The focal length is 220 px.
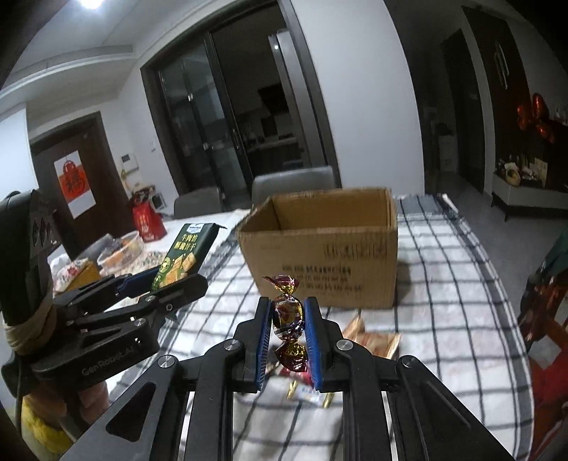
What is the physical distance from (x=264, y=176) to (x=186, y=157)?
4.801ft

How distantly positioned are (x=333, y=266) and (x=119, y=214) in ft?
8.321

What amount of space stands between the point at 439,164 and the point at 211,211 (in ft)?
11.203

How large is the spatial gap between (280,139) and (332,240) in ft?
12.465

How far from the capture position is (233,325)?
1.226 feet

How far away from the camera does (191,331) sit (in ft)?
1.240

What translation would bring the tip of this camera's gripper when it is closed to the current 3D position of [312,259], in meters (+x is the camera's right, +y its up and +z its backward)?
(0.034, 0.016, -0.171)

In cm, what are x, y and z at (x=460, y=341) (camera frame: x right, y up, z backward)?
(24.8, -14.0, -21.7)

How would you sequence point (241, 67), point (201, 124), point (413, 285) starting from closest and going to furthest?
point (413, 285) < point (201, 124) < point (241, 67)

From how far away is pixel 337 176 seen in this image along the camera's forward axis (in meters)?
1.453

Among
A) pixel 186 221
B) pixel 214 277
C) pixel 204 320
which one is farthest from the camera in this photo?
pixel 186 221

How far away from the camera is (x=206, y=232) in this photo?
165 millimetres

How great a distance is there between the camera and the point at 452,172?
8.468ft

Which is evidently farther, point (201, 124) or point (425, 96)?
point (425, 96)

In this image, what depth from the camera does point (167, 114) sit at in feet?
5.390

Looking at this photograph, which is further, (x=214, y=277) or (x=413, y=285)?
(x=214, y=277)

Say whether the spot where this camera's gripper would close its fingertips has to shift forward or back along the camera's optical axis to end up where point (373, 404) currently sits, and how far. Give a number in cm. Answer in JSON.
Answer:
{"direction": "back", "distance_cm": 8.0}

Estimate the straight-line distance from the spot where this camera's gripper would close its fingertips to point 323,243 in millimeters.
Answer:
160

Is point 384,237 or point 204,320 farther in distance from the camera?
point 204,320

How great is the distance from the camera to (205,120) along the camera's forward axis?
5.246ft

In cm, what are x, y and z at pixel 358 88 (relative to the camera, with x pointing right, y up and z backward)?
(43.9, 96.6, -105.0)

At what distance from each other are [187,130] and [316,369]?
219.2 cm

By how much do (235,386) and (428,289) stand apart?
1.206 feet

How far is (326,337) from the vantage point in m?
0.086

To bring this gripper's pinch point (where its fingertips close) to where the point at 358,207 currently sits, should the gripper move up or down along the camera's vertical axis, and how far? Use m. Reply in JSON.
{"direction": "up", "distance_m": 0.103}

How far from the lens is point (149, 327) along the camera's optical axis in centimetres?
8.9

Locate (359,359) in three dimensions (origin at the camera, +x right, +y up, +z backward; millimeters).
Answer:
(27, -43, -70)
